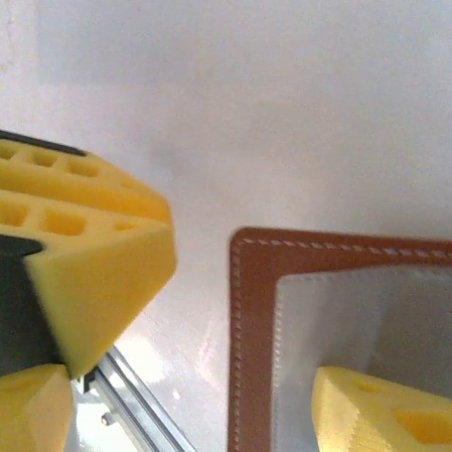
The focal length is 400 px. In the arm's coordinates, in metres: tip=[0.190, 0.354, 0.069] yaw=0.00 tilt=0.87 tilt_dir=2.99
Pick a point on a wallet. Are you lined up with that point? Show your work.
Wallet: pixel (412, 312)
Spot straight below the gripper: (251, 349)
Offset right in the picture ≈ 0.029 m
Offset up in the picture ≈ 0.016 m
Picture right, in the arm's axes = (cos(yaw), sin(yaw)) = (cos(0.00), sin(0.00)) = (1.000, 0.000)
Picture up, in the arm's axes = (-sin(yaw), cos(yaw)) = (0.000, 1.000)
Move = offset right × picture right + offset up × picture up = 0.029 × (1.000, 0.000) + 0.016 × (0.000, 1.000) = (0.029, 0.016) m
Target = tip + move = (0.190, 0.354) + (0.029, 0.016) = (0.219, 0.370) m
Distance to move = √(0.029² + 0.016²) = 0.033 m
Lined up (within 0.02 m)? 0.033 ≥ 0.02, so no
